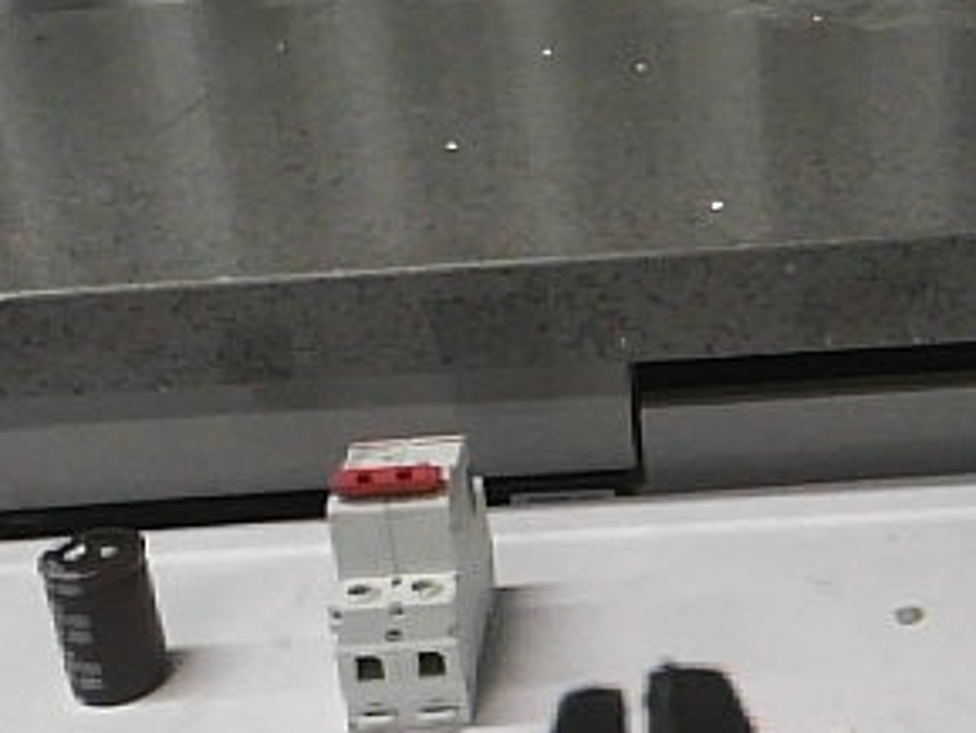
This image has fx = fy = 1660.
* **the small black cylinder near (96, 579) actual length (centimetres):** 5.3
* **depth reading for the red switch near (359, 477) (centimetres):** 47.1
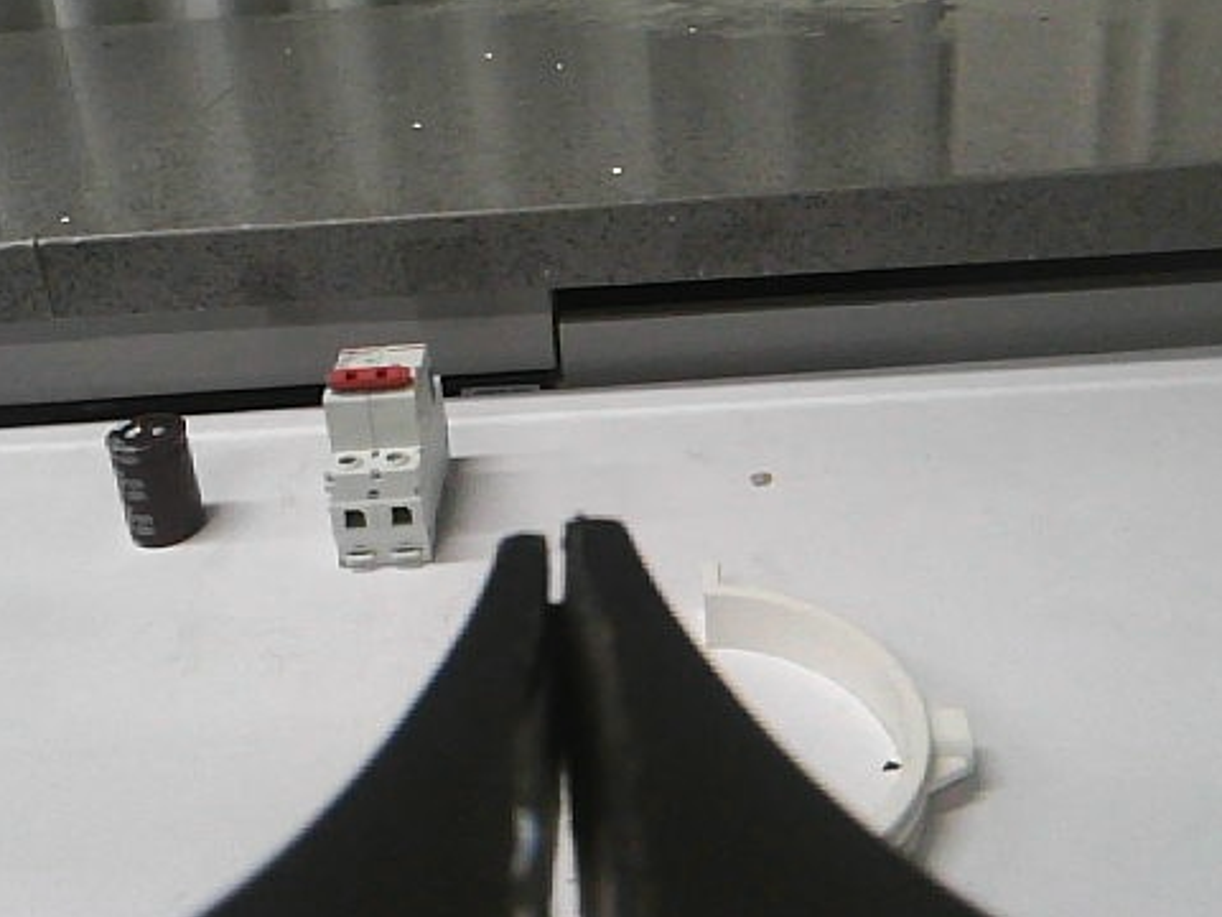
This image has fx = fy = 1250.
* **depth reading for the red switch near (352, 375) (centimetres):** 47.2
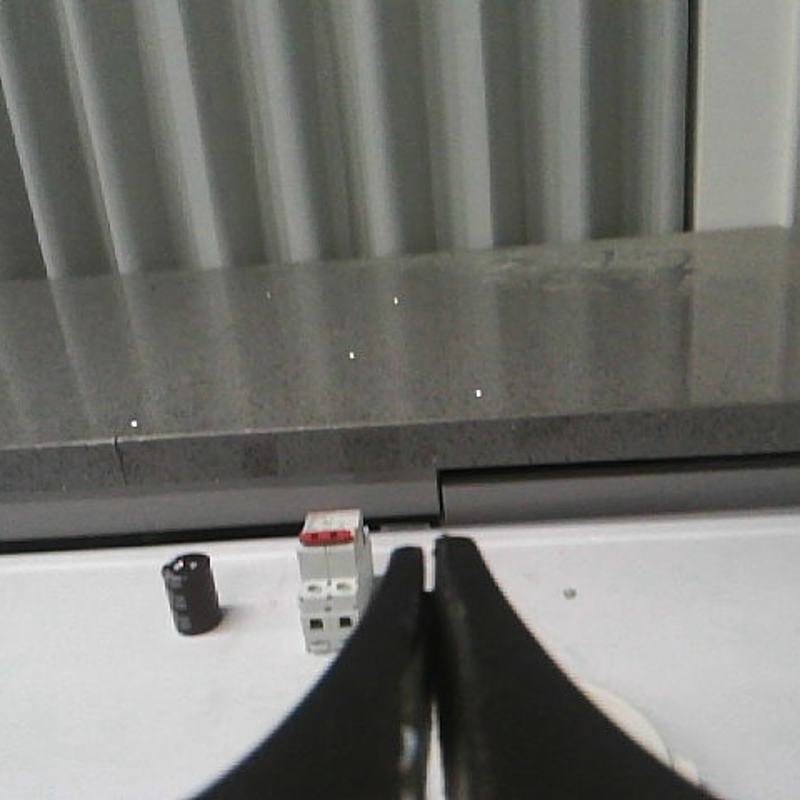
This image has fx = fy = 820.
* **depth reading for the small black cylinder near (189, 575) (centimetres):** 51.9
